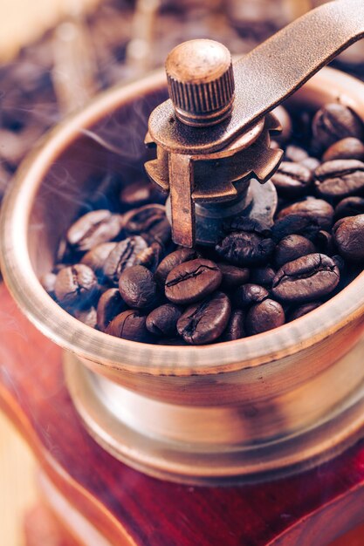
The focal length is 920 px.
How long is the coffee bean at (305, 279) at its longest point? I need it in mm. Roughly 12mm
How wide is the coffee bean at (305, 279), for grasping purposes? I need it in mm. Roughly 7mm
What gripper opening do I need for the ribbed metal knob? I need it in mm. Roughly 10mm
